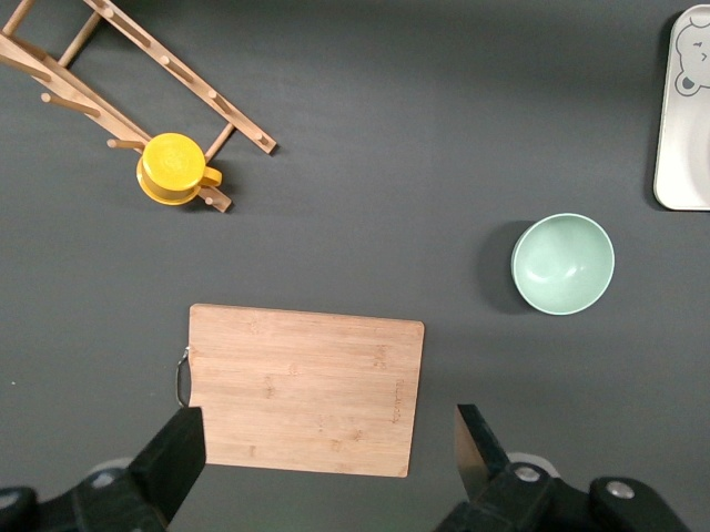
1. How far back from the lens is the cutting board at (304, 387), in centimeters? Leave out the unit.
62.0
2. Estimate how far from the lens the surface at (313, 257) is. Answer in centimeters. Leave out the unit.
60.7
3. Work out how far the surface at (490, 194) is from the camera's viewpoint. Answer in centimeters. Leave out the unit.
60.0
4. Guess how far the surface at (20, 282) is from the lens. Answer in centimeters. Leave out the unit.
60.3
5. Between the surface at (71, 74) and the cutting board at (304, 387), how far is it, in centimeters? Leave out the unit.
52.1
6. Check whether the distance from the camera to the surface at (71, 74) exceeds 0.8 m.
No
